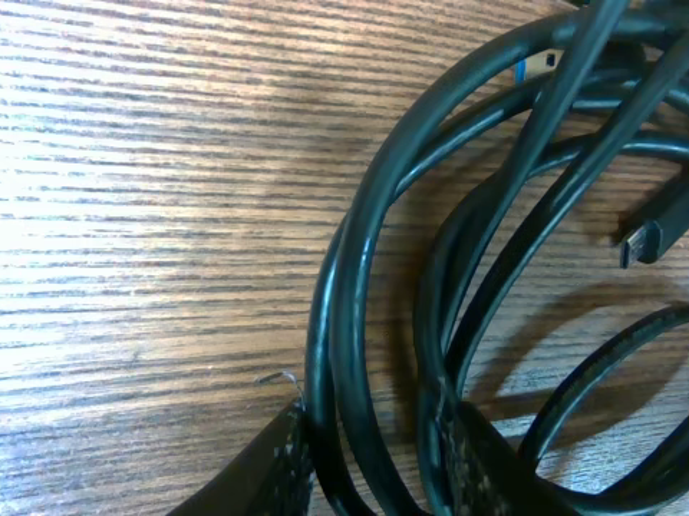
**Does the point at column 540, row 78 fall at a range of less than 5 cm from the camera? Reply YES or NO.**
NO

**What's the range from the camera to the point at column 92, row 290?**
9 cm

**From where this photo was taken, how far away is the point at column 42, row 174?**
8 cm

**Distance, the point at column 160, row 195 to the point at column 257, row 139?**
2 cm

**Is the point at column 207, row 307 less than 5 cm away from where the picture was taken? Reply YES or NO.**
NO

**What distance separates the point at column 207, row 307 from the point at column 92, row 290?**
2 cm

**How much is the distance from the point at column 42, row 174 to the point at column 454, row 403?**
9 cm

